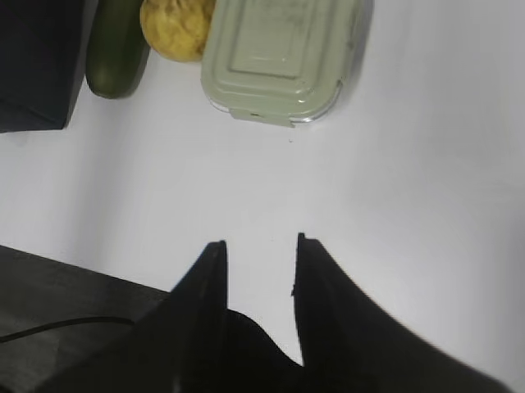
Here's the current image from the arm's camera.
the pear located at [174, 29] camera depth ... 12.0 in
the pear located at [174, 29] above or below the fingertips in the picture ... above
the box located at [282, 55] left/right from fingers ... 0.7 in to the right
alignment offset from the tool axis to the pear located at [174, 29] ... 2.4 in to the left, then 2.0 in up
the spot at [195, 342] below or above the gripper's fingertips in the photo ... below
